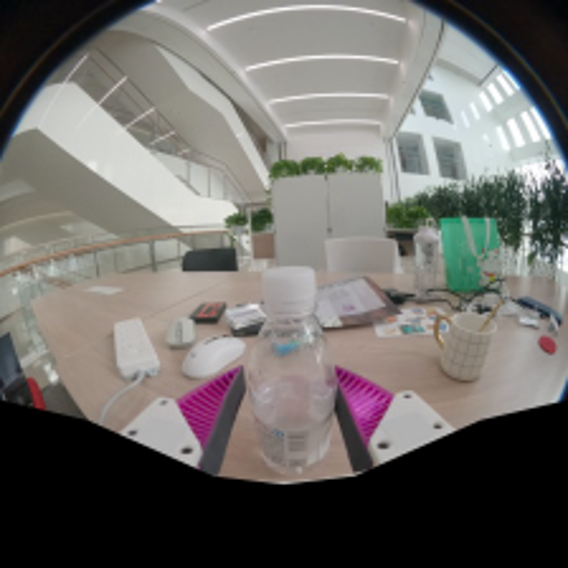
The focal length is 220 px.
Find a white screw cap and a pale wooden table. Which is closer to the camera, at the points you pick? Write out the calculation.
White screw cap: at (290, 290), depth ≈ 11.6 cm
Pale wooden table: at (102, 310), depth ≈ 59.5 cm
Compare the depths: 11.6 < 59.5
Answer: white screw cap
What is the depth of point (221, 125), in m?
4.17
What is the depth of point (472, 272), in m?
0.52
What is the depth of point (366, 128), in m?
5.80
